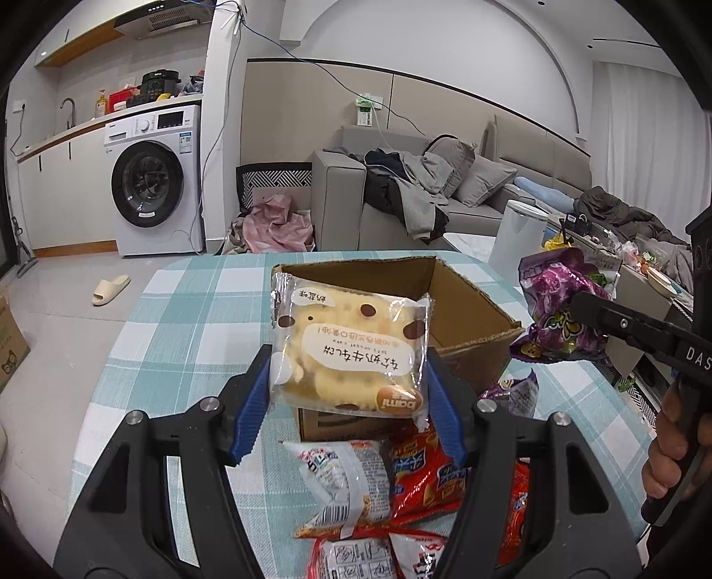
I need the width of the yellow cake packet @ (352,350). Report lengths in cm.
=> 6.9 centimeters wide.
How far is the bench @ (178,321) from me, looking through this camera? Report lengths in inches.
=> Estimated at 12.9 inches.
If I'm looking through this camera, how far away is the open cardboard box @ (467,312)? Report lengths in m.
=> I'd say 0.274 meters.
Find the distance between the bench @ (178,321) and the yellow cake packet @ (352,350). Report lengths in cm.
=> I'd say 32.0 centimeters.
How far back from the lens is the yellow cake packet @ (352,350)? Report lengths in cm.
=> It's about 11.4 centimeters away.
